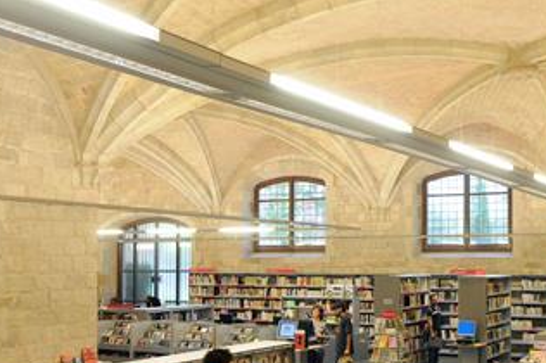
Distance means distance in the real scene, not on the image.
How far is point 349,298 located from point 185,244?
807 centimetres

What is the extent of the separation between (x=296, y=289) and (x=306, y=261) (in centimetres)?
169

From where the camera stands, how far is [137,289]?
2666cm

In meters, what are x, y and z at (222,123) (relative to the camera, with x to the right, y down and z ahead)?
(-1.24, -1.44, 20.77)

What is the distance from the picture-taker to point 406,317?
56.6ft

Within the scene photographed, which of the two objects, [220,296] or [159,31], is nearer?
[159,31]

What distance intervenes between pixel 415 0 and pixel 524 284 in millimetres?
9199

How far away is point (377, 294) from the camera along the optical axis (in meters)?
16.1

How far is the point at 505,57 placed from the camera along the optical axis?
45.0 feet

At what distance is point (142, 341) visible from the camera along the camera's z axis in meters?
15.9

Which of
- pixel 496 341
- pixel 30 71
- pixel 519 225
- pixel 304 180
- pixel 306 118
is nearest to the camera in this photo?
pixel 306 118

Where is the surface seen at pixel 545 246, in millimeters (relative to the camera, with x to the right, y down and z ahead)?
(6596, 1558, 18838)

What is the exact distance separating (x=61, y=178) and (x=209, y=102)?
4654 mm

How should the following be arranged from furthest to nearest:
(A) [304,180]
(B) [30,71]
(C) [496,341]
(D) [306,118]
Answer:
(A) [304,180]
(C) [496,341]
(B) [30,71]
(D) [306,118]

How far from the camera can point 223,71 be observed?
4.38 meters

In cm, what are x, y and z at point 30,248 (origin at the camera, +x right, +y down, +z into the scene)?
(-345, 98, 1211)

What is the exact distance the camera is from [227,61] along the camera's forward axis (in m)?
4.40

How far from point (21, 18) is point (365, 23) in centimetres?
948

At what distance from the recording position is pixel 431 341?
1679 centimetres

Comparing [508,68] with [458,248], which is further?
[458,248]

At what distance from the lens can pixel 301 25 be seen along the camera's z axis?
1227 cm

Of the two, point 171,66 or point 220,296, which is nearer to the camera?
point 171,66

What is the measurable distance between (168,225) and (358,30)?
45.8ft
